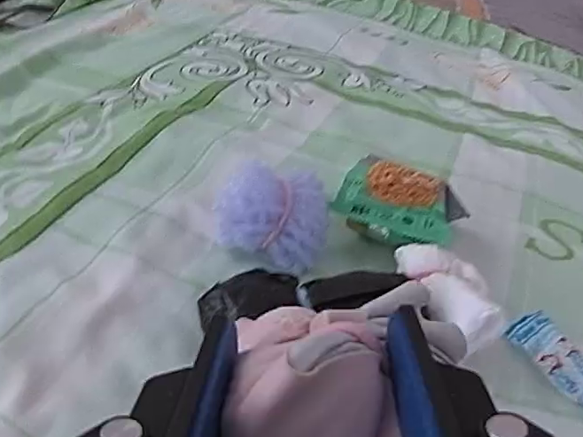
* **approx. length of the green snack packet (centimeters):** 7.6
* **required jaw opening for the green snack packet (centimeters):** 5.2
* **the green snack packet range from camera (centimeters):** 33.7
